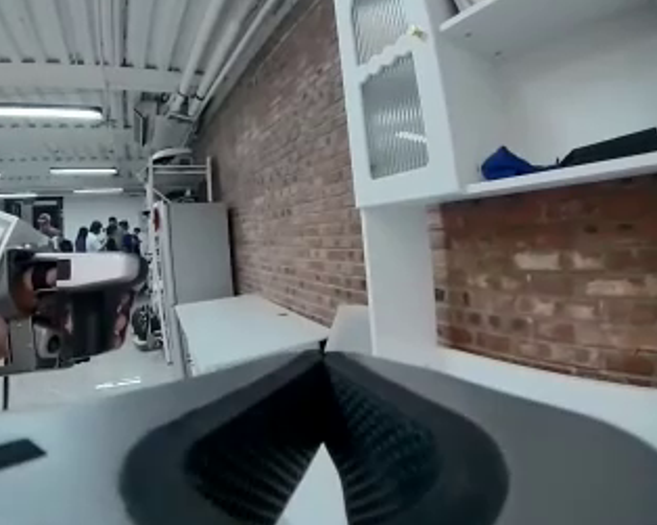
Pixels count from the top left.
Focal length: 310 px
The camera depth at the surface at (128,57) is 218 centimetres.
The estimated depth of the surface at (145,107) from the camera is 296 centimetres.
The distance between the lens and the surface at (618,149) is 34 centimetres.
